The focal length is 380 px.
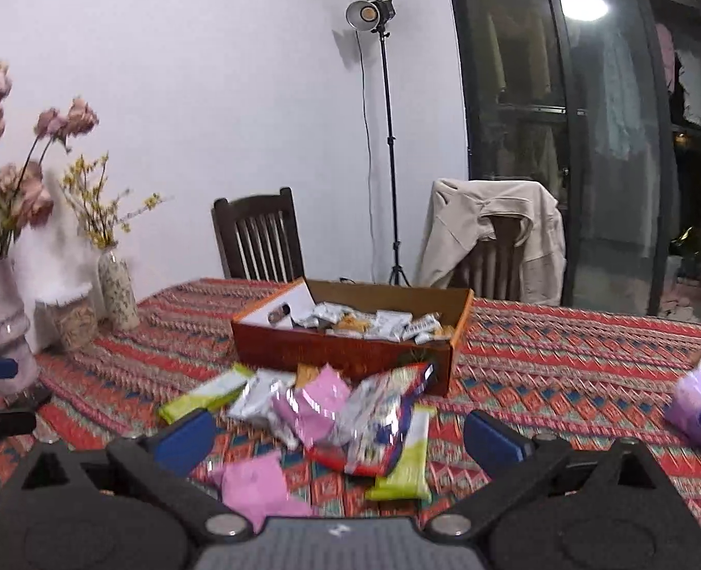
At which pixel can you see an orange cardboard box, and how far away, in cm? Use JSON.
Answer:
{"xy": [328, 349], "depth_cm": 48.9}

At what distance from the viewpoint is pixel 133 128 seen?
835 millimetres

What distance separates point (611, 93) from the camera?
1768 millimetres

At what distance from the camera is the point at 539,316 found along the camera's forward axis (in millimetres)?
660

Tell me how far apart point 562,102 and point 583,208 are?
2.146 ft

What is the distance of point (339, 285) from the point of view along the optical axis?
71.7 cm

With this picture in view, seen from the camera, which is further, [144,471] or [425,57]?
[425,57]

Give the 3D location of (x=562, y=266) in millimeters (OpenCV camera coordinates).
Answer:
(762, -83, 1230)

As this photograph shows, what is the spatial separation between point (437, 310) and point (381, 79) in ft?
5.313

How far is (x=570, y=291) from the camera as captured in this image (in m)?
1.960

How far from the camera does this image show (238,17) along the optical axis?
110.8 centimetres

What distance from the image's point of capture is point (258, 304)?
61.6 cm

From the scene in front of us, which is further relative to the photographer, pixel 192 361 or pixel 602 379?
pixel 192 361

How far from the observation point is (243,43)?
3.791ft

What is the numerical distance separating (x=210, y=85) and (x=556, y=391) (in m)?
1.228

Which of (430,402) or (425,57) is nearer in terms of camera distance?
(430,402)

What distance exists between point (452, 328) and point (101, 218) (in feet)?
2.396

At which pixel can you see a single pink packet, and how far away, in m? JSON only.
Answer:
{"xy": [256, 482], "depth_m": 0.300}

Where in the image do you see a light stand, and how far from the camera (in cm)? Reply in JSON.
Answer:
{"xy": [391, 155], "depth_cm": 191.5}

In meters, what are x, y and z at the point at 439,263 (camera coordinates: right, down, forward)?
(0.328, -0.084, 1.397)
